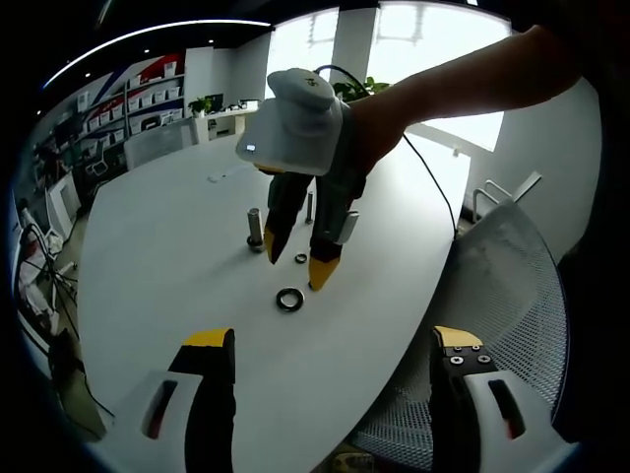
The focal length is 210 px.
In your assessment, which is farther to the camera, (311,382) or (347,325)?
(347,325)

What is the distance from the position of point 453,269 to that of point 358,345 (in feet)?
0.77

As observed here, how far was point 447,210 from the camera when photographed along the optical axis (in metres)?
0.50

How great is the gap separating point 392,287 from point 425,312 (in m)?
0.06

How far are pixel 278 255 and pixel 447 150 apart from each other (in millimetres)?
1825

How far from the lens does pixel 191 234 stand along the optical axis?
0.32m

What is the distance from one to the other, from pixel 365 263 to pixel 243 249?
0.19 m

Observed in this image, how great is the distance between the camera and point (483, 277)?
250mm

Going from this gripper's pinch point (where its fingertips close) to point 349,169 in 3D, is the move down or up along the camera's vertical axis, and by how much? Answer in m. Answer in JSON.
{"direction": "up", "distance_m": 0.118}

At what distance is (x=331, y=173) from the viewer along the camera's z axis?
0.16m

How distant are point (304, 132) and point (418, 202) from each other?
47.3 centimetres

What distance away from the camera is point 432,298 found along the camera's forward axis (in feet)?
0.91

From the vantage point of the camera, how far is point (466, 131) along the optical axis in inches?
70.92

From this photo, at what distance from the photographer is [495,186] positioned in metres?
1.34

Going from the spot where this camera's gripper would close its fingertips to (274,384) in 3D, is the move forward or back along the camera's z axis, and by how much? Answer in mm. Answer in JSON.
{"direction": "forward", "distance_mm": 50}

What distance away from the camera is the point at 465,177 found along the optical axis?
2.750ft

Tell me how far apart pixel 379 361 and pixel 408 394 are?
0.172 ft

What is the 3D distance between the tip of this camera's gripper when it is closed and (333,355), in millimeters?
106

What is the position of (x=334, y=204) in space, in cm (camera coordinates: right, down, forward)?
(0.6, -3.1, 17.7)

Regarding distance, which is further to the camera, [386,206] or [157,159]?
[157,159]

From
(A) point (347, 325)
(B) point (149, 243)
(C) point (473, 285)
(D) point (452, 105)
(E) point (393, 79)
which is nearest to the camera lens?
(D) point (452, 105)

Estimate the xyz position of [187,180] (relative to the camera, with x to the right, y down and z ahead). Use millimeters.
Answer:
(-416, -178, 502)

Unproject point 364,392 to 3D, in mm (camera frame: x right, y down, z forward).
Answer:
(38, 154, 167)

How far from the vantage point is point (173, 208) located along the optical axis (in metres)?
0.38

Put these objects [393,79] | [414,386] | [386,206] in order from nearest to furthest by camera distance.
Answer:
[414,386]
[386,206]
[393,79]

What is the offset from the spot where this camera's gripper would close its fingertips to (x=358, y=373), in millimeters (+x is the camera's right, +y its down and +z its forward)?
(30, 81, 68)

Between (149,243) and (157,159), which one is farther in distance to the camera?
(157,159)
